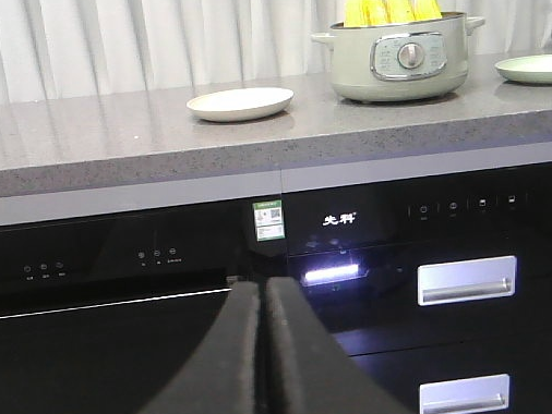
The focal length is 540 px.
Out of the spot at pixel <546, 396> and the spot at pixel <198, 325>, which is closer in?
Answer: The spot at pixel <198, 325>
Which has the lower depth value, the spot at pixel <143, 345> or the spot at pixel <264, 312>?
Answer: The spot at pixel <264, 312>
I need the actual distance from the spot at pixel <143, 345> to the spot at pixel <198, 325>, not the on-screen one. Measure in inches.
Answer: 3.9 inches
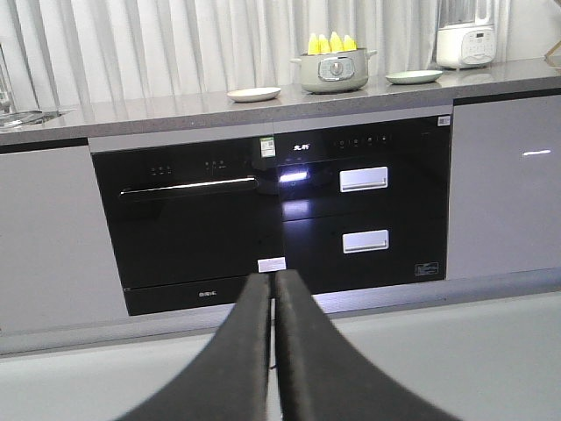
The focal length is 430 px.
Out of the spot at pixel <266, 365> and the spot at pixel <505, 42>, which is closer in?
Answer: The spot at pixel <266, 365>
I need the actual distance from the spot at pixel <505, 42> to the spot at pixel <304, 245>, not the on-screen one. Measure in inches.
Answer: 52.0 inches
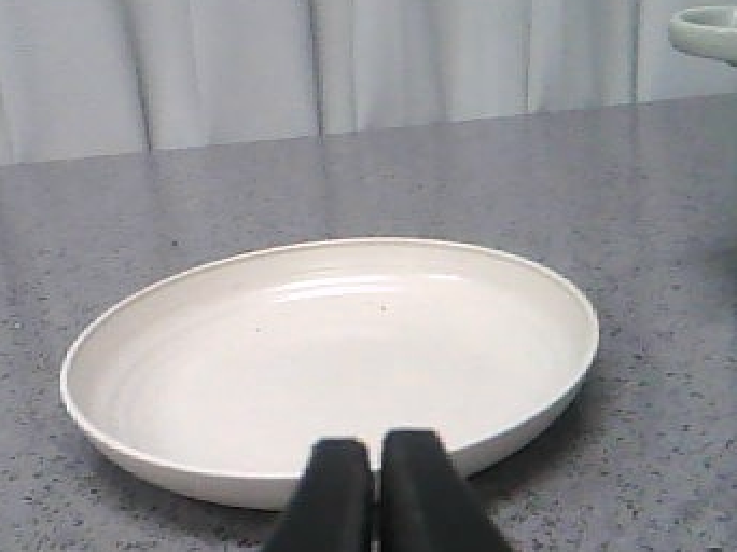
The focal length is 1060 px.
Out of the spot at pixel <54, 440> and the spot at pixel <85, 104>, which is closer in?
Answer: The spot at pixel <54, 440>
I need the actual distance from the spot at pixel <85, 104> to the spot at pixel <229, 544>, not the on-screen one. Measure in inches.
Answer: 20.8 inches
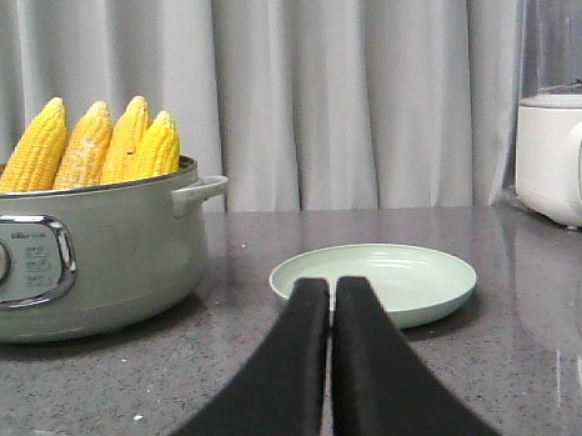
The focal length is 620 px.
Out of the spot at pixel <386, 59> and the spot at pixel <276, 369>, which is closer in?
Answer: The spot at pixel <276, 369>
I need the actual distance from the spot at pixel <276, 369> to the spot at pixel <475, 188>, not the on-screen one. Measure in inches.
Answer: 37.7 inches
